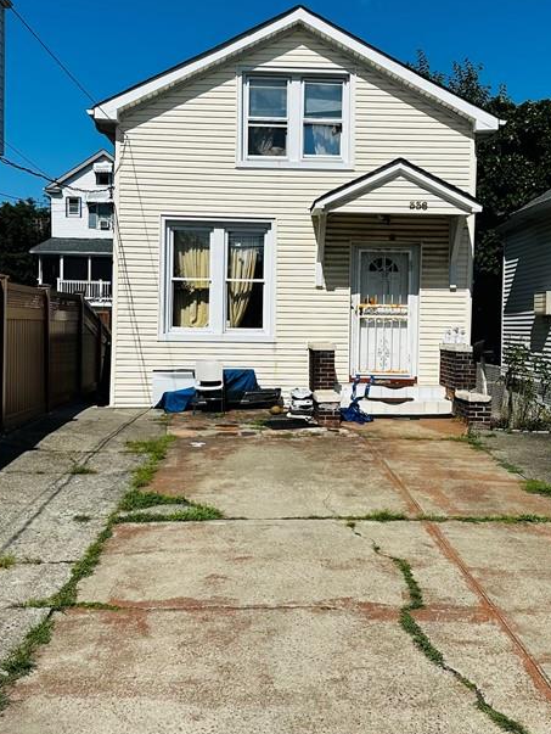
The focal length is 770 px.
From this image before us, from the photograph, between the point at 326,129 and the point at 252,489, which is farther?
the point at 326,129

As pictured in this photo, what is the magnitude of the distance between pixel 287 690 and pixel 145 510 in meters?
3.45

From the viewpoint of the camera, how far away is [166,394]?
12.8 metres

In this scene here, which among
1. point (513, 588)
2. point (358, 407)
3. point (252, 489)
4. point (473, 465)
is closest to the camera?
point (513, 588)

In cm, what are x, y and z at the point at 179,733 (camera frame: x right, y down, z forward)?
(-41, 155, 330)

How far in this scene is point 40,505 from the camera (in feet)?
23.0

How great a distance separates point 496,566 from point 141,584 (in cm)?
252

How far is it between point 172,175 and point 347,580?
9.29 metres

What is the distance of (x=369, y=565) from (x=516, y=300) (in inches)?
588

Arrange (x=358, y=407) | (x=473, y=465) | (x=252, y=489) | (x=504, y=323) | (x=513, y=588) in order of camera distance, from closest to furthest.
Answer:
1. (x=513, y=588)
2. (x=252, y=489)
3. (x=473, y=465)
4. (x=358, y=407)
5. (x=504, y=323)

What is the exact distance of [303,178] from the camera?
1297 cm

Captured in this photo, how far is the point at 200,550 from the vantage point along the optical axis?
5.84m

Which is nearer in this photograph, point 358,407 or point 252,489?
point 252,489

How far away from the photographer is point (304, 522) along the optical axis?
6.61m

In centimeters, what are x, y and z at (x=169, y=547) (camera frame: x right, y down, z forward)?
(-81, 137, 592)

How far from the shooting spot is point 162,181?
1294 cm

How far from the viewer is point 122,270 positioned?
12.9 metres

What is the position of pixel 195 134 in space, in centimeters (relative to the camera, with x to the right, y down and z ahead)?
(-136, -395, 1292)

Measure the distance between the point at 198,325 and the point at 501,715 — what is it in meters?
10.3

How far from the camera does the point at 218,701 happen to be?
141 inches

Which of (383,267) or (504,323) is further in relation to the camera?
(504,323)

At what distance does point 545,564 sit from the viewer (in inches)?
222

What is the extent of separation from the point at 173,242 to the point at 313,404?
3721 mm
